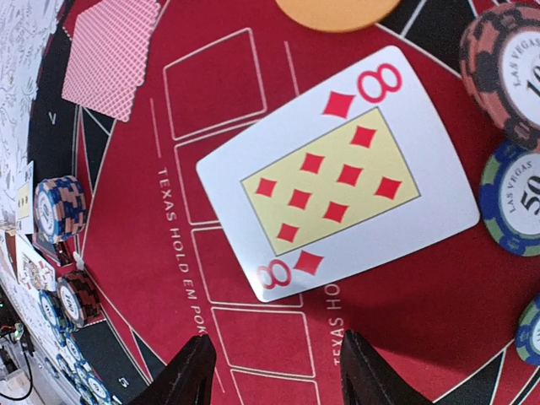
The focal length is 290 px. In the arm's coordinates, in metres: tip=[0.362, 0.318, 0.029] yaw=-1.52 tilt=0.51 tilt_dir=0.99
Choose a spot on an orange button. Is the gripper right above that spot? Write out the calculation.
Orange button: at (337, 10)
Going straight down, the gripper lands at: (292, 324)
Error right in the image ≈ 0.021 m
Error up in the image ≈ 0.115 m
Image right, in the arm's axes = (cos(yaw), sin(yaw)) = (cos(-1.52), sin(-1.52)) = (0.051, -0.999)
Image up, in the arm's axes = (-sin(yaw), cos(yaw)) = (0.999, 0.051)
Move = error right × image right + error up × image up = 0.021 × (0.051, -0.999) + 0.115 × (0.999, 0.051) = (0.116, -0.015) m
Target = tip + move = (0.362, 0.318) + (0.116, -0.015) = (0.478, 0.303) m
Distance to move = √(0.116² + (-0.015)²) = 0.117 m
Lined up (within 0.02 m)? 0.117 ≥ 0.02, so no
